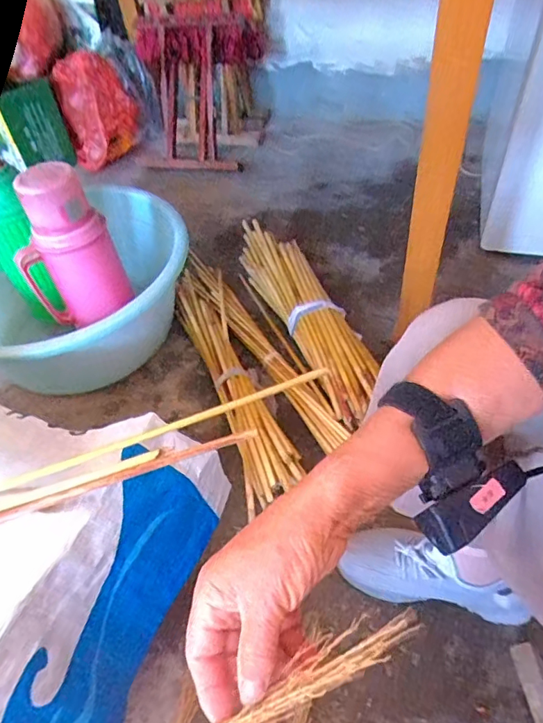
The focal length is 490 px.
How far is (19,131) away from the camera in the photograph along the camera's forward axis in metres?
1.260

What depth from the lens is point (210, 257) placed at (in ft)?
3.763

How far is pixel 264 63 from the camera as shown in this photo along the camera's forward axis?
53.55 inches

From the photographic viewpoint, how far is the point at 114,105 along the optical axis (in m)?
1.361

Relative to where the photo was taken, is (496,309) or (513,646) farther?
(513,646)

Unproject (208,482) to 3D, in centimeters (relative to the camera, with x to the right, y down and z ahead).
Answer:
(-7.3, 14.1, 57.3)

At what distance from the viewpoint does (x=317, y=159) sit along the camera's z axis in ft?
4.209

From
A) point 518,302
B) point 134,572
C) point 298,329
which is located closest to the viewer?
point 518,302

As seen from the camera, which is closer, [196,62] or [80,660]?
[80,660]

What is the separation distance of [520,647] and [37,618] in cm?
52.3

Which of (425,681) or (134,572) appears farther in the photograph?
(425,681)

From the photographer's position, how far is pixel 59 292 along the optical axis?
2.634ft

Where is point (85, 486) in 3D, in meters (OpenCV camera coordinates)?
(-0.172, 0.116, 0.454)

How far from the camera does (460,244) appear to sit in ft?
3.563

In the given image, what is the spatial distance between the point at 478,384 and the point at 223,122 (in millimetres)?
1326

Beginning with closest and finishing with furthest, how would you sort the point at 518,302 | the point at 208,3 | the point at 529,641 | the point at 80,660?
1. the point at 518,302
2. the point at 80,660
3. the point at 529,641
4. the point at 208,3

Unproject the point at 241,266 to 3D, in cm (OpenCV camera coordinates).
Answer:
(-6.4, -20.8, 107.1)

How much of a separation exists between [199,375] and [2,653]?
0.572 m

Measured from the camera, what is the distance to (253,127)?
1.452m

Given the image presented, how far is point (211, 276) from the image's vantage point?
1.037 m

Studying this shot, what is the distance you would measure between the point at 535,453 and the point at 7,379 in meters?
0.866

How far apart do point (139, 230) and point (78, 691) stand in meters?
0.808

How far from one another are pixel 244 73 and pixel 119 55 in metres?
0.338
